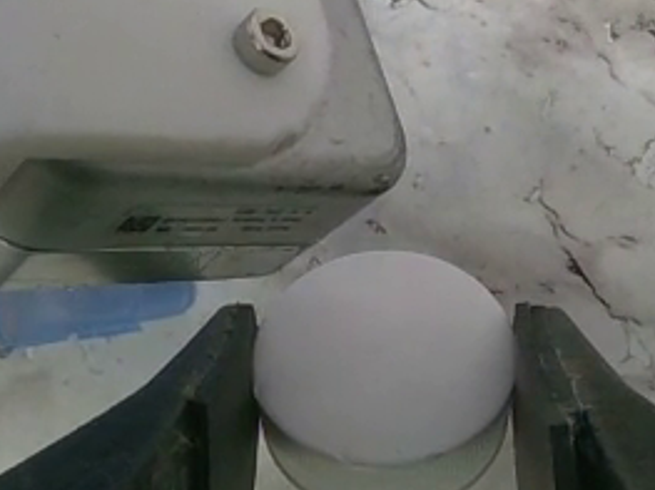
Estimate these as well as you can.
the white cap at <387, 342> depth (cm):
14.1
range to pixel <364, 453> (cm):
13.1
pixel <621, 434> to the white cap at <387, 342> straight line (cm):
5.4
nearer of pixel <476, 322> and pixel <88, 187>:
pixel <88, 187>
